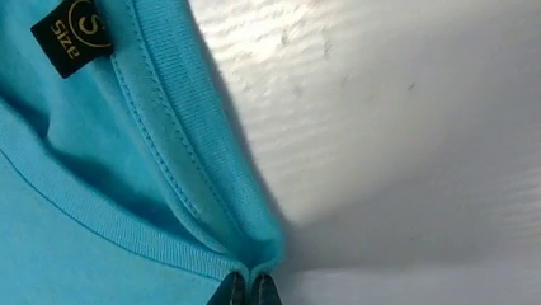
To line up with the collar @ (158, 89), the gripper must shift left.
